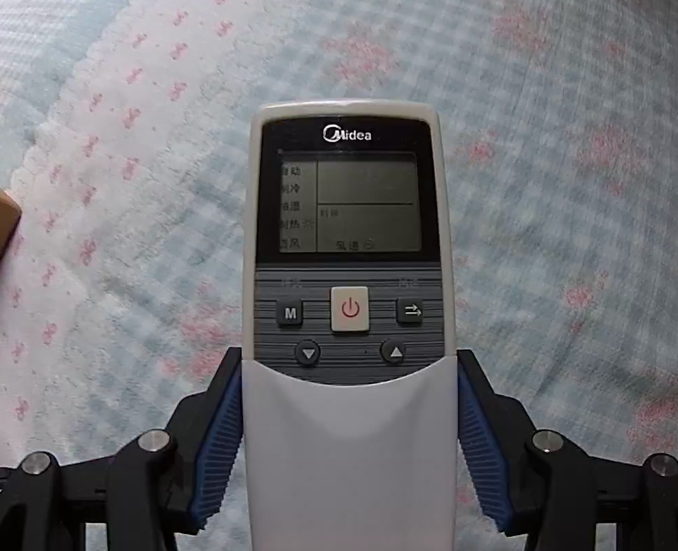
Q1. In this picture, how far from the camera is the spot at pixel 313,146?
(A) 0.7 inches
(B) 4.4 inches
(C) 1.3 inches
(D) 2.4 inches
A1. B

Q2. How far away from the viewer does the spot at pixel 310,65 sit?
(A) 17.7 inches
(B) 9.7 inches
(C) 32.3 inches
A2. B

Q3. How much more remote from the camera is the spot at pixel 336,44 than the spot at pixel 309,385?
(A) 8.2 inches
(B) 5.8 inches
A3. B

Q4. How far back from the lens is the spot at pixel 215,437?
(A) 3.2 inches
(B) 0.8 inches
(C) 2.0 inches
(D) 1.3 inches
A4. A

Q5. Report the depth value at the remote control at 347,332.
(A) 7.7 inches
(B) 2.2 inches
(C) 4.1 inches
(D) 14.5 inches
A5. C

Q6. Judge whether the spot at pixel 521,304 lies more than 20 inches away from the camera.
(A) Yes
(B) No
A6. B

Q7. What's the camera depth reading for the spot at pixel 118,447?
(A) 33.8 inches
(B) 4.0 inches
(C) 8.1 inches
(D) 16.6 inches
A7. C

